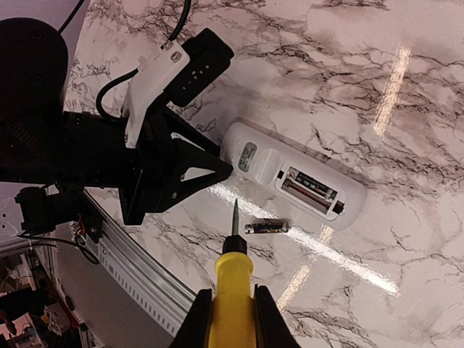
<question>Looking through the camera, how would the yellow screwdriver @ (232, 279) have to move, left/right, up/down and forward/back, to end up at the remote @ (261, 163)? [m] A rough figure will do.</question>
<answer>right 0.03; up 0.05; forward 0.12</answer>
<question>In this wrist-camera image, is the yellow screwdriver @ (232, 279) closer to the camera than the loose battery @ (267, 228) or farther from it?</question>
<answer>closer</answer>
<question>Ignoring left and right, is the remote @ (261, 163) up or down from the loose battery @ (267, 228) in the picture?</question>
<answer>up</answer>
